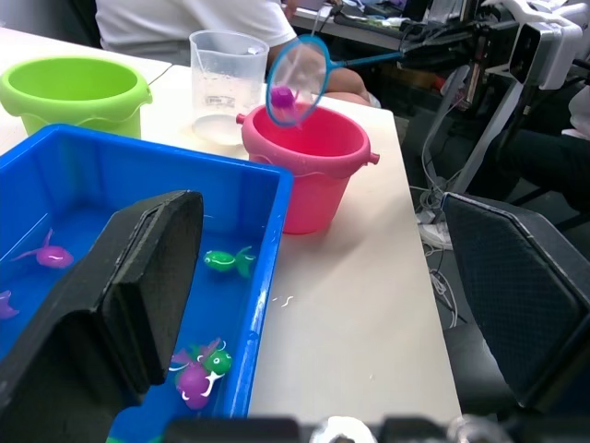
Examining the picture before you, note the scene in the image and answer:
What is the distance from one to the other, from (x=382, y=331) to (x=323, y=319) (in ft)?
0.157

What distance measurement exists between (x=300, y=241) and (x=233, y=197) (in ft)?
0.281

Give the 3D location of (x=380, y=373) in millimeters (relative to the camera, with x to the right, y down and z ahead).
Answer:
(61, 109, 254)

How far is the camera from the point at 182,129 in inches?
18.26

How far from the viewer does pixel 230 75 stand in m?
0.423

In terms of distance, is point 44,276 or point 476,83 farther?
point 476,83

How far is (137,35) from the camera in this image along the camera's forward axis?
0.805 meters

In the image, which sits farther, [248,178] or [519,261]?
[248,178]

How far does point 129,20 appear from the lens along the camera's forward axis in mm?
790

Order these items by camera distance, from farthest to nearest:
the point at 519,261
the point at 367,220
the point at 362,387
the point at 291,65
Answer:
the point at 367,220 > the point at 291,65 > the point at 362,387 > the point at 519,261

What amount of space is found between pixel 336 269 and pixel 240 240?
92 mm

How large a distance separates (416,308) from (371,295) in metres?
0.040

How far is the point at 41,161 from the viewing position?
259mm

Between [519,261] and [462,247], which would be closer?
[519,261]

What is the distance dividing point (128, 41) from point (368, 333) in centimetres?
84.7

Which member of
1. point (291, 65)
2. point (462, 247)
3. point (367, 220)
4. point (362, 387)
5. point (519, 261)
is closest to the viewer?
point (519, 261)

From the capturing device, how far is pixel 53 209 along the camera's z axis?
27.7cm

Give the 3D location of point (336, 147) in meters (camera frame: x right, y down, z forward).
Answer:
(0.044, -0.076, 0.379)

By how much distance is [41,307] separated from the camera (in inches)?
2.12

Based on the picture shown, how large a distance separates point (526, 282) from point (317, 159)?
0.759 ft

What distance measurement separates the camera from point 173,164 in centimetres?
28.5

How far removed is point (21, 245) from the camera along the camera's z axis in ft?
0.819

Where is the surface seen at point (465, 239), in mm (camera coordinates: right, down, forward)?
(41, 5, 86)
